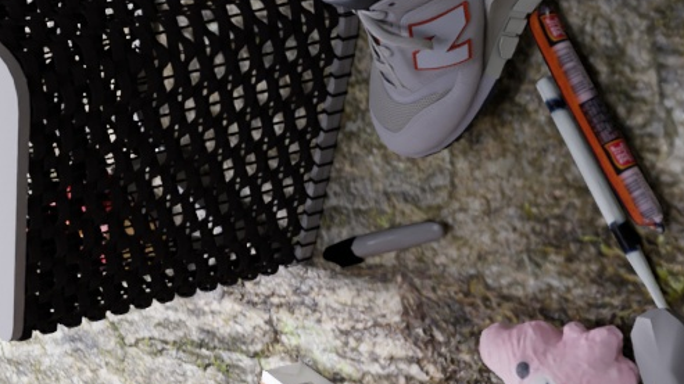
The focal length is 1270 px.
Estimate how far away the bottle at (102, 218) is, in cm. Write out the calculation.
Opposite edges: (31, 212), (158, 238)
Actual size across the line of sight ≈ 11.7 cm
Size in the image = √((158 − 31)² + (238 − 212)²) = 130 px
Distance from the camera = focal length × actual size / size in the image = 1270 × 11.7 / 130 = 114.3 cm
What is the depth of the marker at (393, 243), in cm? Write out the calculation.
Opposite edges: (324, 259), (445, 223)
Actual size across the line of sight ≈ 8.9 cm
Size in the image = √((445 − 324)² + (259 − 223)²) = 126 px
Distance from the camera = focal length × actual size / size in the image = 1270 × 8.9 / 126 = 89.7 cm
